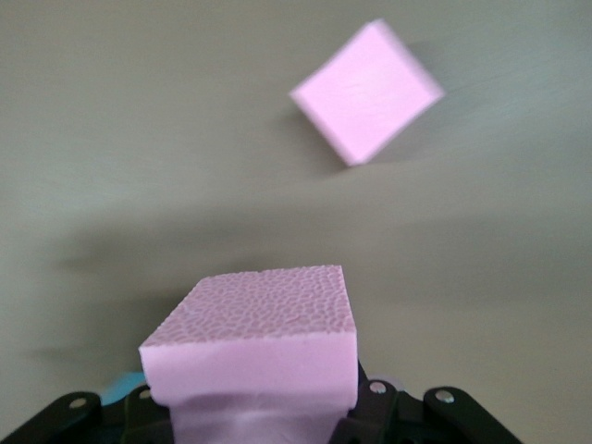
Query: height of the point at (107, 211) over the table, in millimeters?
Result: about 0 mm
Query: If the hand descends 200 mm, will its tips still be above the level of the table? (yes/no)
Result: no
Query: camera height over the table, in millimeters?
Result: about 288 mm
